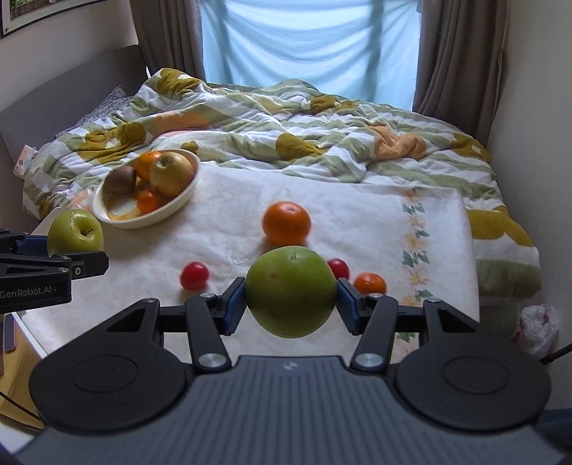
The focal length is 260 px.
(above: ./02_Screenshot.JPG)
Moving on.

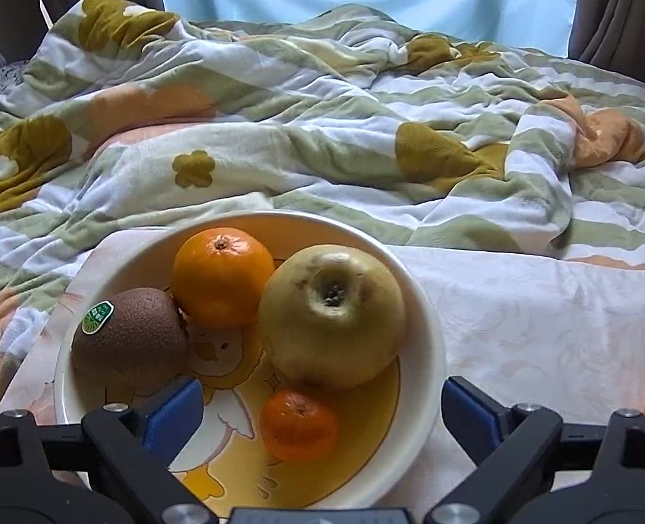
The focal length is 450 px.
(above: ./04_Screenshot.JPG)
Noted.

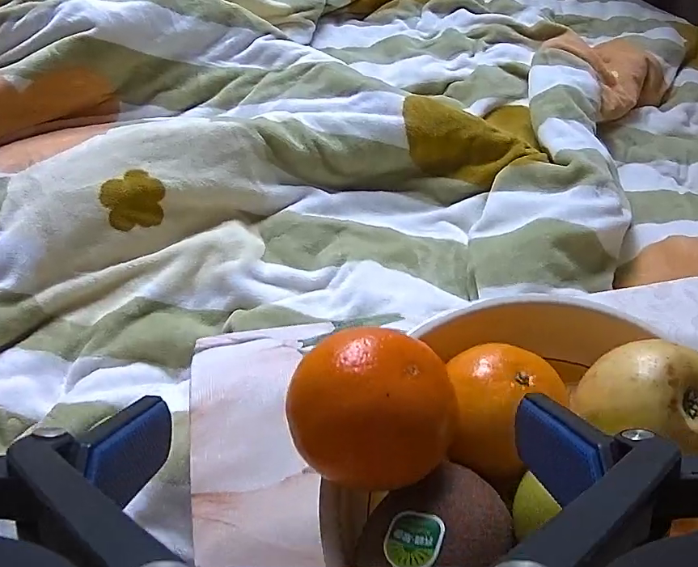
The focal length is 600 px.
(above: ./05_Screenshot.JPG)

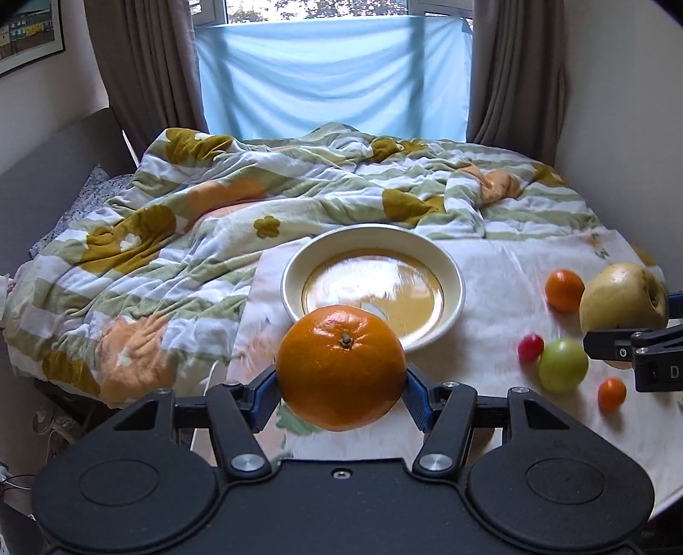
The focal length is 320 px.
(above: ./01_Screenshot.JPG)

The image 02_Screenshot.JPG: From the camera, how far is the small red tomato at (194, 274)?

Approx. 26.9 cm

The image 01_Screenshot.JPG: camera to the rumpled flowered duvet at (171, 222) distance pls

Approx. 80.5 cm

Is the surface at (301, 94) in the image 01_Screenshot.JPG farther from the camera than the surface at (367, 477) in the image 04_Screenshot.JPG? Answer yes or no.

Yes

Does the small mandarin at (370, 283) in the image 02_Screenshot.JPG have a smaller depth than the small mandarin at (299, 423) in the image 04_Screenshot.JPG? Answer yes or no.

No

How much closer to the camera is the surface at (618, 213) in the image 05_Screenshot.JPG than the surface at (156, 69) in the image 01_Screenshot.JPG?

38.6 cm

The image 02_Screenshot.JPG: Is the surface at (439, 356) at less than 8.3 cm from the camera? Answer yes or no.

Yes

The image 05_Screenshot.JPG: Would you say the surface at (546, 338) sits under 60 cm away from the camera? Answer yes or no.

Yes

